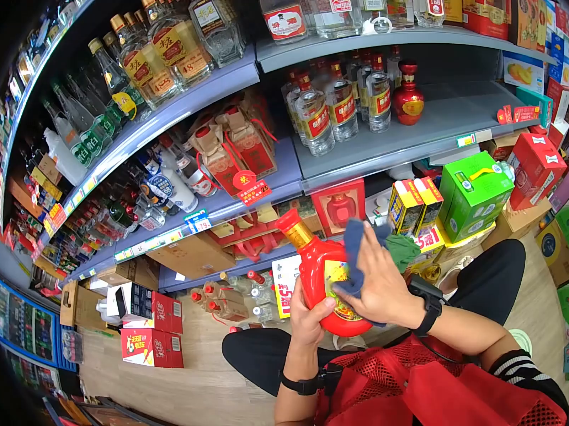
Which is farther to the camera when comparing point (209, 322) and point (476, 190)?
point (209, 322)

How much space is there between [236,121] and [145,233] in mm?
577

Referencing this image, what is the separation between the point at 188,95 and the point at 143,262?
0.949 meters

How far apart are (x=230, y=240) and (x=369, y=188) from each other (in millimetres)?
612

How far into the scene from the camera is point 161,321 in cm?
90.9

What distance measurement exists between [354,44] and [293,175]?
0.393 m

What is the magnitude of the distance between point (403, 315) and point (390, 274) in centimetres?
6.7

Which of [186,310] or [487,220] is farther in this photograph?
[186,310]

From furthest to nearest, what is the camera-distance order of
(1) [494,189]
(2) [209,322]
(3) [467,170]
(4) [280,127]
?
(2) [209,322]
(4) [280,127]
(3) [467,170]
(1) [494,189]

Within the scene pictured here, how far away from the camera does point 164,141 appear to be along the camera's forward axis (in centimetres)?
53.1

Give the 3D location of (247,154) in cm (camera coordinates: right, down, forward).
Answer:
(-10.3, -15.8, 58.1)

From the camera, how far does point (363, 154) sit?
609 millimetres

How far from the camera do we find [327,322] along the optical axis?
292 mm

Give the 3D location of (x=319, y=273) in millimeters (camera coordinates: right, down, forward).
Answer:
(48, 85, 298)

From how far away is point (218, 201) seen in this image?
68.1 centimetres

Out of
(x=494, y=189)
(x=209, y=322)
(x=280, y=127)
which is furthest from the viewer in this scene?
(x=209, y=322)

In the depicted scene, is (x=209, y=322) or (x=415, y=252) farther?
(x=209, y=322)

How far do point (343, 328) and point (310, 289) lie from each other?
3.30 inches

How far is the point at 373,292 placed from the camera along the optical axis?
271 mm

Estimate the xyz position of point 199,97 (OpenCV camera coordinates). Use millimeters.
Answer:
(-175, -227, 371)

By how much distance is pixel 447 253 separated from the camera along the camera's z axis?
2.227 ft

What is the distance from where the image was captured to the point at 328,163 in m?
0.622

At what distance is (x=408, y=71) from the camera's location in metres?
0.446
